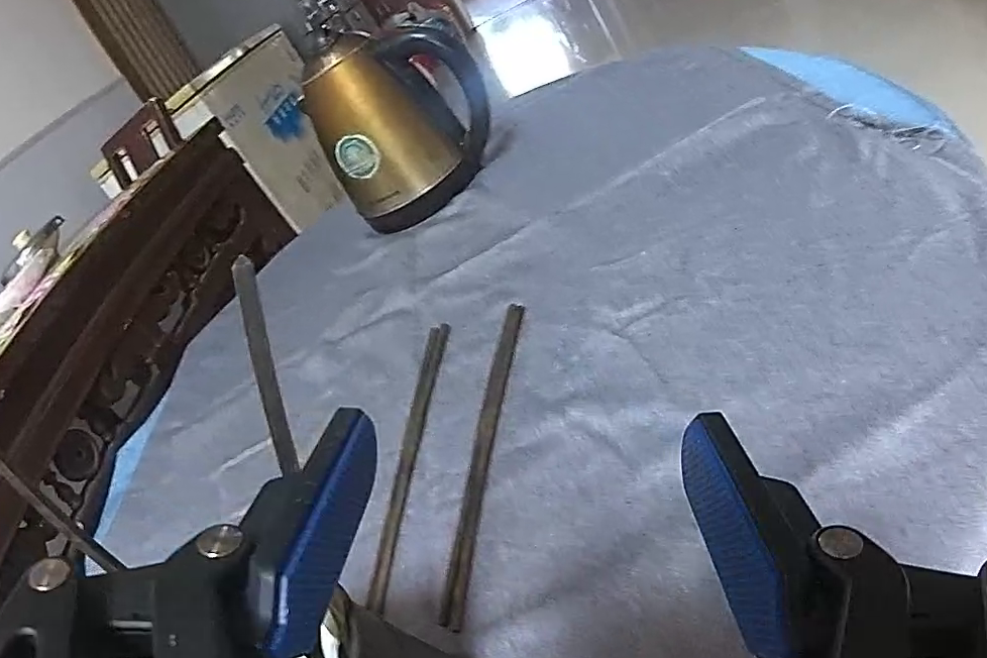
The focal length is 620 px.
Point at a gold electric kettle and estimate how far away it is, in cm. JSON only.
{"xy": [402, 157], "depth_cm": 64.6}
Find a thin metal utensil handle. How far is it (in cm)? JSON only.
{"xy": [458, 576], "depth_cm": 29.8}
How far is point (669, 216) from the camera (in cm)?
45.7
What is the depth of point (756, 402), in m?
0.296
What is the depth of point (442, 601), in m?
0.289
